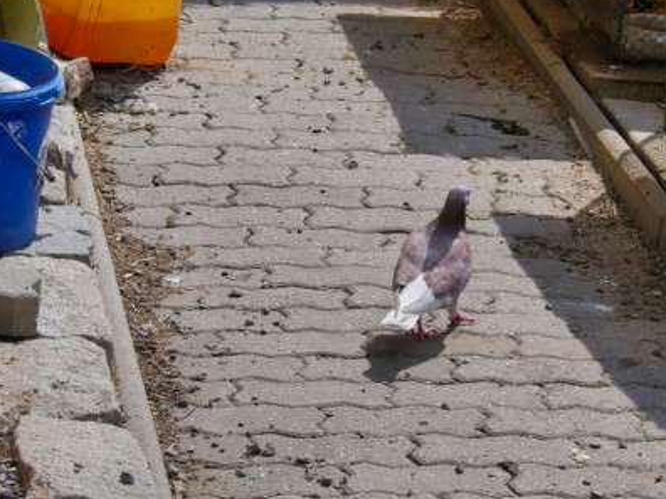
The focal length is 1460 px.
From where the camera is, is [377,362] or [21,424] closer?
[21,424]

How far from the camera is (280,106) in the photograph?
6874mm

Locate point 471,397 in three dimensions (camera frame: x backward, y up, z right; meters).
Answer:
(-4.64, -0.47, 0.44)

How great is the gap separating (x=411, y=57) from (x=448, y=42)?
37 cm

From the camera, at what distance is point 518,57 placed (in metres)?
7.75

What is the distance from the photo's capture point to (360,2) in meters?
8.44

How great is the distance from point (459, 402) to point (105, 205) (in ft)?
6.04

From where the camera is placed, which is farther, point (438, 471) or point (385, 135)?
point (385, 135)

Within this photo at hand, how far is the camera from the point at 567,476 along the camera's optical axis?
424 centimetres

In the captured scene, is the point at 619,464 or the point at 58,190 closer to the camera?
the point at 619,464

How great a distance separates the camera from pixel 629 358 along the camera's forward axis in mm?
4933

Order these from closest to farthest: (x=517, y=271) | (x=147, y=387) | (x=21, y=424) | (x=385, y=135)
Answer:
(x=21, y=424), (x=147, y=387), (x=517, y=271), (x=385, y=135)

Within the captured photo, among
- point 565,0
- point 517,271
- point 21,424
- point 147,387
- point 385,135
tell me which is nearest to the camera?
point 21,424

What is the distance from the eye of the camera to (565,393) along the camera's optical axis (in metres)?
4.69

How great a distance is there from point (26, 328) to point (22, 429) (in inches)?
23.2

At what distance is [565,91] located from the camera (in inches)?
277

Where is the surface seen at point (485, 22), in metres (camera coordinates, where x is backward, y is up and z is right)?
(-8.29, 1.29, 0.86)

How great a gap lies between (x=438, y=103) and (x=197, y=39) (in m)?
1.36

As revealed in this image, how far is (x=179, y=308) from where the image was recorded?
5.07 m

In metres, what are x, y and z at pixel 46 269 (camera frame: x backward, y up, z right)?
(-4.66, -0.06, -0.90)

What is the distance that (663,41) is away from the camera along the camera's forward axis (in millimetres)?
7057

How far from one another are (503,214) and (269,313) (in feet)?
4.43

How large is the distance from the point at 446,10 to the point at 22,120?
431 cm
